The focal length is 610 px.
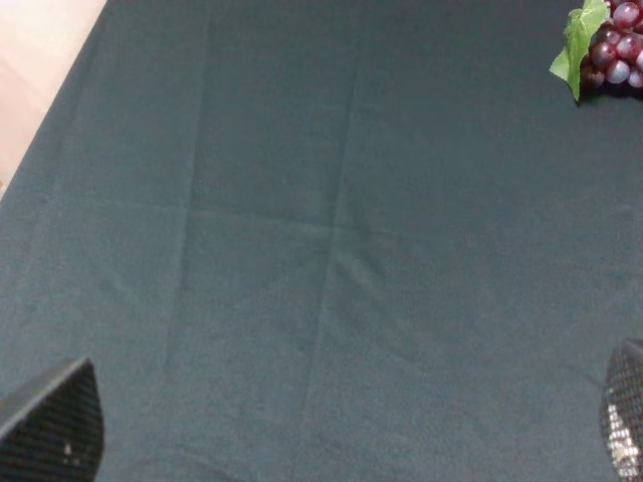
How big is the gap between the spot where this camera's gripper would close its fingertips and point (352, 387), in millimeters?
236

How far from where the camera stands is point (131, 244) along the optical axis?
39.5cm

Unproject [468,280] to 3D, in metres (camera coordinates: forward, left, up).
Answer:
(0.395, -0.091, -0.023)

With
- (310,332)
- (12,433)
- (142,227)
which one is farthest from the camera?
(142,227)

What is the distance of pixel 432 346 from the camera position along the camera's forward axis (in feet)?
1.211

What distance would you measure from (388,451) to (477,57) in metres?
0.331

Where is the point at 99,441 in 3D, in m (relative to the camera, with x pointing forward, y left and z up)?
(0.117, 0.043, -0.037)

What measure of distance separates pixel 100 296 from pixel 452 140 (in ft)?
0.887

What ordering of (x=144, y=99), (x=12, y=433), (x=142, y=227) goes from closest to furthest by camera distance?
(x=12, y=433), (x=142, y=227), (x=144, y=99)

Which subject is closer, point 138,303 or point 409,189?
point 138,303

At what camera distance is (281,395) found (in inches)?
13.72

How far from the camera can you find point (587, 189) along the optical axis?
0.440 meters

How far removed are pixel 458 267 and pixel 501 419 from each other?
0.099 meters

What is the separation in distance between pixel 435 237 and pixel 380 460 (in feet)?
0.498

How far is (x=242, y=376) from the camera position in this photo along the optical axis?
35.3cm

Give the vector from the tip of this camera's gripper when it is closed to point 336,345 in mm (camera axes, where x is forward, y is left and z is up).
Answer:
(242, -2, -31)

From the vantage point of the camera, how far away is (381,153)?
44.8 cm

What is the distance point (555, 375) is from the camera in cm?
36.4

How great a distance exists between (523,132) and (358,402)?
249 millimetres

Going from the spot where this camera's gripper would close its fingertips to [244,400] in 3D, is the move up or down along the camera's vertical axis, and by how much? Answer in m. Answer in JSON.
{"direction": "down", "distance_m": 0.058}

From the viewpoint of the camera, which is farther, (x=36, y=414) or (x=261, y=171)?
(x=261, y=171)

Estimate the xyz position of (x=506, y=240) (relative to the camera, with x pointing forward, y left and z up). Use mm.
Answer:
(413, -121, 3)

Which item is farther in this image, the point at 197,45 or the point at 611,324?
the point at 197,45

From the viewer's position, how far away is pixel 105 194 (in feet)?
1.360

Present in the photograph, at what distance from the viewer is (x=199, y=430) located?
0.336m

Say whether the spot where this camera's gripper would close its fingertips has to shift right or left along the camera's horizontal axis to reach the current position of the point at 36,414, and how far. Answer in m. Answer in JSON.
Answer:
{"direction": "left", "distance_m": 0.051}

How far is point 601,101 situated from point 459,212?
0.549ft
